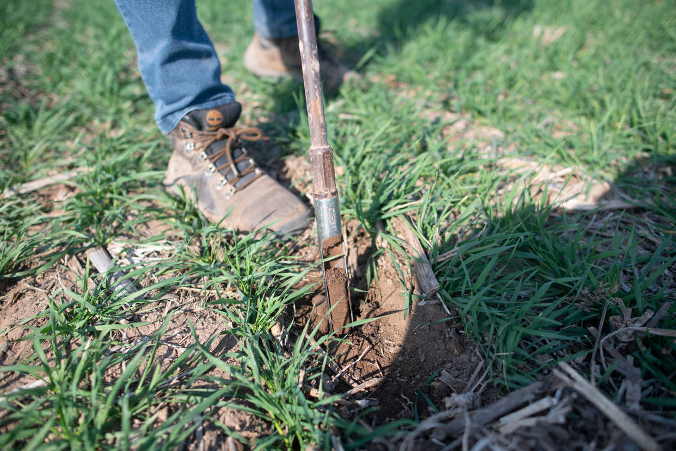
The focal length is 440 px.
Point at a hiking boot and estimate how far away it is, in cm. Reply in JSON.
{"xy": [230, 174], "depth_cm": 77.2}
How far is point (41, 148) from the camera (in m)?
0.907
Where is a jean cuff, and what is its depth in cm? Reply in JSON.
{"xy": [179, 114], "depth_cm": 74.9}
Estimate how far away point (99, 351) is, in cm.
54.8
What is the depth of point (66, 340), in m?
0.576
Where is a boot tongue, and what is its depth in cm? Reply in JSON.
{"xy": [214, 117], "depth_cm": 76.2}
